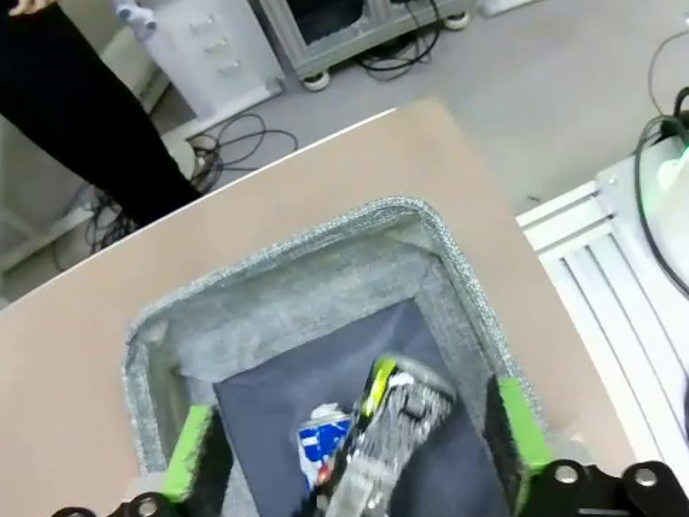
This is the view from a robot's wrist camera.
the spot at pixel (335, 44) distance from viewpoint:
144 centimetres
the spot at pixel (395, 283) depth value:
36 centimetres
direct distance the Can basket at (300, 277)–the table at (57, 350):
25 centimetres
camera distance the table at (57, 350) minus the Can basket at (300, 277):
7 centimetres
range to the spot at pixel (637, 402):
42 centimetres
